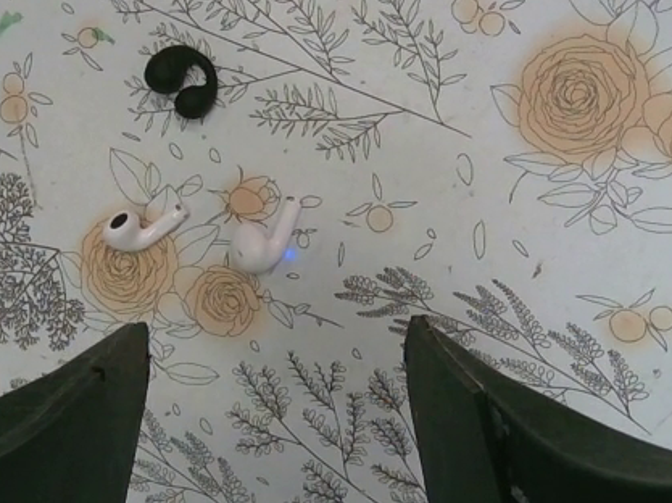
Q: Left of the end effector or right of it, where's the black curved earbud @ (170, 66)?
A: left
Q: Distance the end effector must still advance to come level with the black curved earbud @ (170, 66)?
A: approximately 115 mm
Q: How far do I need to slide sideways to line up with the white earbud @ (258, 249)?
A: left 7 mm
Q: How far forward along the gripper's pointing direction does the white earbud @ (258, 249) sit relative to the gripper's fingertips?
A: approximately 63 mm
